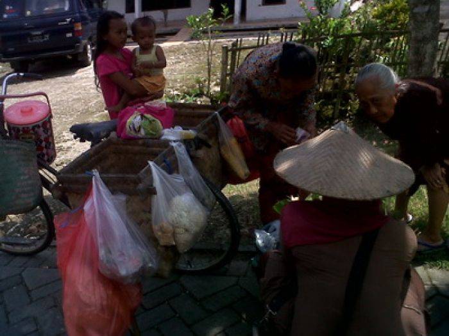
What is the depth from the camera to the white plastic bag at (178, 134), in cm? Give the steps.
Opposite edges: (161, 134), (196, 132)
True size across the line of sight ≈ 23.1 cm
Size in the image = sqrt((196 - 161)^2 + (134 - 132)^2) = 35 px
Focal length ≈ 430 px
Depth = focal length * true size / size in the image = 430 * 23.1 / 35 = 283.8 cm
